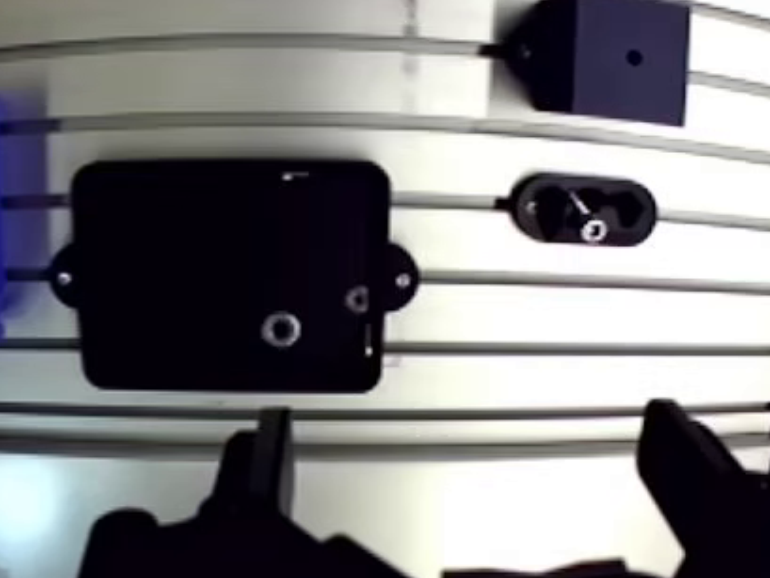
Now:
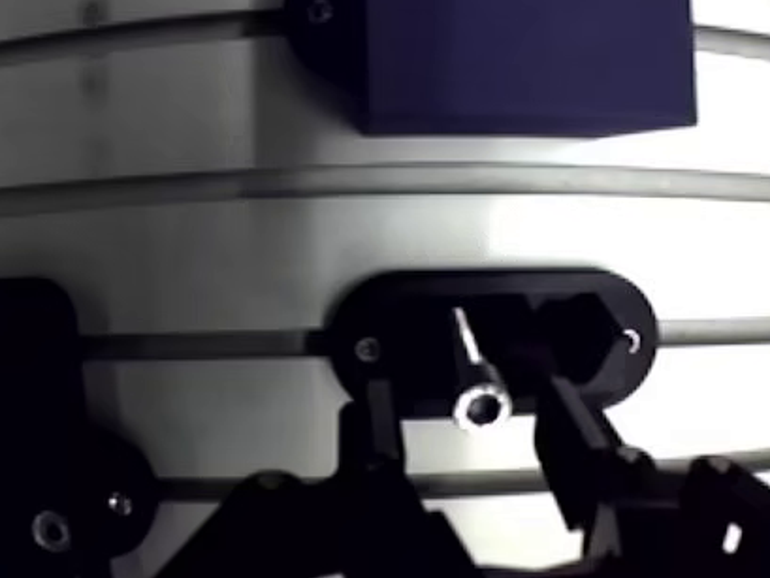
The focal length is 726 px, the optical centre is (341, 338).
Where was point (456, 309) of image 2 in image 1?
[571, 192]
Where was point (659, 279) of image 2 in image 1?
[661, 189]
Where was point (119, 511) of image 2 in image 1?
[400, 285]
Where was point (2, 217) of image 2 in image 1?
[348, 128]
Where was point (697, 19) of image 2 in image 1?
[689, 68]
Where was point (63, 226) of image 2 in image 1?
[384, 136]
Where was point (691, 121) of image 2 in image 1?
[680, 122]
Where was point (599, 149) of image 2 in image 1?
[638, 126]
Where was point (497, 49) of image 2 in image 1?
[618, 95]
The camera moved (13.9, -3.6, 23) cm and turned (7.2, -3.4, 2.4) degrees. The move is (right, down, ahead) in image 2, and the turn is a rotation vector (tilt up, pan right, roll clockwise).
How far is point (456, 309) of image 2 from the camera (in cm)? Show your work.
Match in image 1: (571, 192)
Lens distortion: too large to triangulate
Depth: about 21.3 cm
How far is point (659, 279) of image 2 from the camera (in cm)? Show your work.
Match in image 1: (661, 189)
Lens distortion: too large to triangulate
Depth: about 22.1 cm
